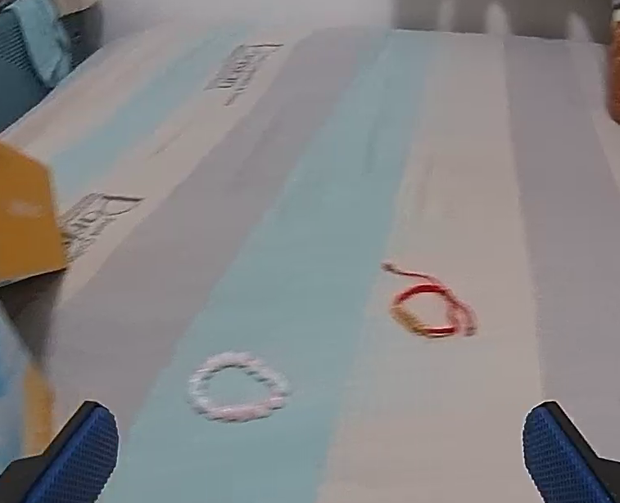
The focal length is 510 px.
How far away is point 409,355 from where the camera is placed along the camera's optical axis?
1.275ft

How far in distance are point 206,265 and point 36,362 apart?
198mm

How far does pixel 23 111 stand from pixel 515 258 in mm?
1121

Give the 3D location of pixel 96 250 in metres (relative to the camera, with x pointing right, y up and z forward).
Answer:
(-0.248, 0.002, 0.548)

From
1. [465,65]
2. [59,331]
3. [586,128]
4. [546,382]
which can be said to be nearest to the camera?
[546,382]

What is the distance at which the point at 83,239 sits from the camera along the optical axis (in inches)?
22.52

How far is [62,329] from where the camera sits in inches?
17.45

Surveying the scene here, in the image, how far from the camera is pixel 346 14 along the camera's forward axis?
3.662 feet

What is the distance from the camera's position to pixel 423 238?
0.520 metres

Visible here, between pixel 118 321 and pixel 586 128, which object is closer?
pixel 118 321

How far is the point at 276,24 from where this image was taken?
1156 mm

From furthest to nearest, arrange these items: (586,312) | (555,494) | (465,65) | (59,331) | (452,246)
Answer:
(465,65) → (452,246) → (59,331) → (586,312) → (555,494)

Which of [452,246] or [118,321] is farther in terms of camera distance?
[452,246]

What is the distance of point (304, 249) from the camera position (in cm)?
51.7

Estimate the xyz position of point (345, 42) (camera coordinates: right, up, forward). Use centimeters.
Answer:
(7.4, 45.5, 103.1)

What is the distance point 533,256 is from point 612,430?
21.5cm

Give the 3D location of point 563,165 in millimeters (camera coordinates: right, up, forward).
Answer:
(347, 121, 628)

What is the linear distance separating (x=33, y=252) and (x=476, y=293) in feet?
1.353

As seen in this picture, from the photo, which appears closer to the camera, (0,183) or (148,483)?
(148,483)

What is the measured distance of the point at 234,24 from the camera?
1158 millimetres

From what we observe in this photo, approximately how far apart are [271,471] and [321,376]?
0.089m

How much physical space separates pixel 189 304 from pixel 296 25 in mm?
908

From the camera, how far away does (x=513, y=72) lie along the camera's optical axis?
2.854ft
